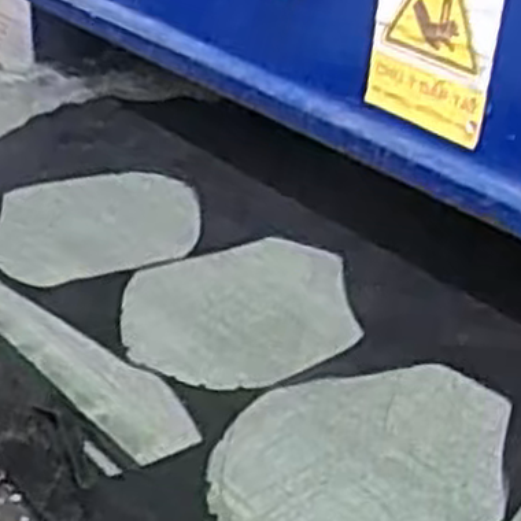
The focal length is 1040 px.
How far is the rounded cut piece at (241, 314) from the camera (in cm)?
86.3
